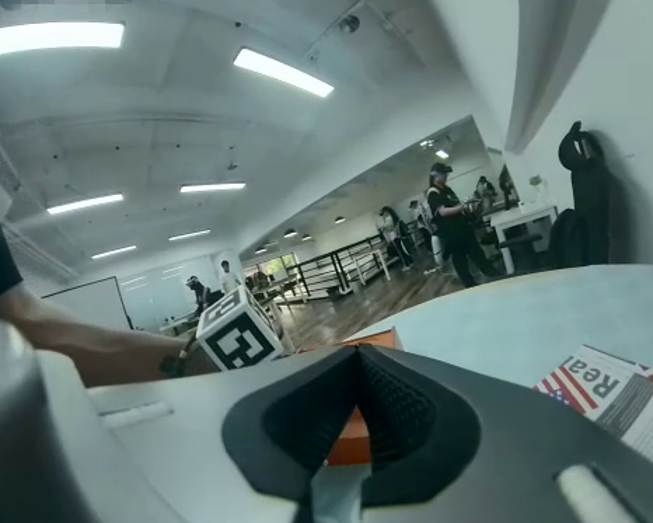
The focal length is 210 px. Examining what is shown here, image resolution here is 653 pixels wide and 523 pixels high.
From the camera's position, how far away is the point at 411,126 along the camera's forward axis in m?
2.587

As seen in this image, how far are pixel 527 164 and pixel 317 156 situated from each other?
3519 mm

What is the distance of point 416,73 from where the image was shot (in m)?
2.211

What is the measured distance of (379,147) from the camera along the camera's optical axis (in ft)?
9.985

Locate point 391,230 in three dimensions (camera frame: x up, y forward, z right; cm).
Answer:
(64.5, 424.8, 135.7)

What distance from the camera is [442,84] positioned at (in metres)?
2.065

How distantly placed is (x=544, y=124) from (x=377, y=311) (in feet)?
8.775

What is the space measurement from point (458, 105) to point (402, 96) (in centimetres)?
86.9

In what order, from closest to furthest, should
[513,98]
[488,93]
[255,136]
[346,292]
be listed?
[513,98] < [488,93] < [255,136] < [346,292]

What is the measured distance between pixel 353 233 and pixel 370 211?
2.223ft

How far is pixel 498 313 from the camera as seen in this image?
16.00 inches

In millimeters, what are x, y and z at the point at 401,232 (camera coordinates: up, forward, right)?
(603, 4135, 1535)

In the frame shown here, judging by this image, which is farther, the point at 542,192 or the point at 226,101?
the point at 226,101

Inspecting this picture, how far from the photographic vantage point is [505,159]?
196.1 cm

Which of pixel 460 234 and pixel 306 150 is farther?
pixel 306 150

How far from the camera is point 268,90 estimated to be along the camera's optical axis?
2.353 meters

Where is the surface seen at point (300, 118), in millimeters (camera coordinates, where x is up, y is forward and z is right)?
(2404, 3175, -507)

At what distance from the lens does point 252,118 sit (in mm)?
2860

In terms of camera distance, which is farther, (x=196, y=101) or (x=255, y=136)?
(x=255, y=136)

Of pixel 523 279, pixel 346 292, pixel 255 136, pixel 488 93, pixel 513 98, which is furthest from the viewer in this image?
pixel 346 292

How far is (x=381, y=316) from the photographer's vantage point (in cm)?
263.2

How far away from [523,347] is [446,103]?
3.219 metres

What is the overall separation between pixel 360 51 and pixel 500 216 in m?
2.527
